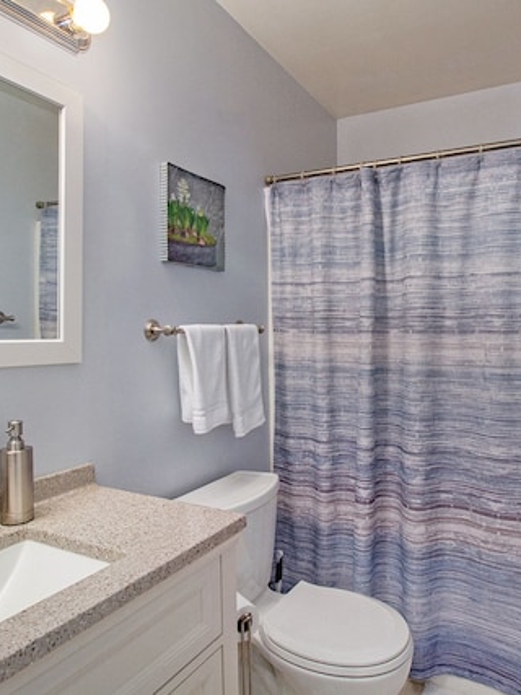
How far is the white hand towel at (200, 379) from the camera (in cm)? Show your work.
Edge pixels: (200, 324), (206, 433)
Real span ~ 34.9 cm
Span in pixels = sqrt((206 - 200)**2 + (433 - 324)**2) = 109 px
Focal length ~ 460 px
Depth = focal length * real span / span in pixels = 460 * 34.9 / 109 = 147.3 cm
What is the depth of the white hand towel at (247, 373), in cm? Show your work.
Edge pixels: (241, 323), (248, 433)
Real span ~ 39.1 cm
Span in pixels = sqrt((248 - 241)**2 + (433 - 323)**2) = 110 px
Depth = focal length * real span / span in pixels = 460 * 39.1 / 110 = 163.5 cm
